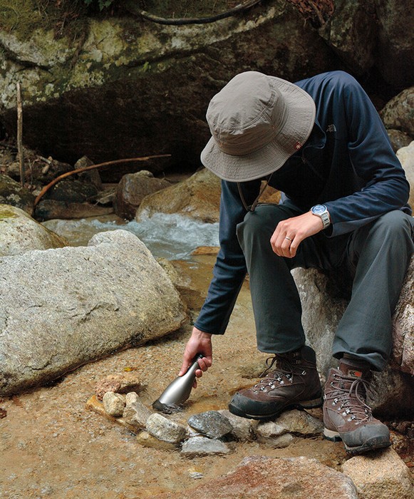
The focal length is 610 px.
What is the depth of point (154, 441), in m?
2.322
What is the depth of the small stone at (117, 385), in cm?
271.9
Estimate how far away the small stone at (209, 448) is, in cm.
229.9
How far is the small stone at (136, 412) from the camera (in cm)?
246.5
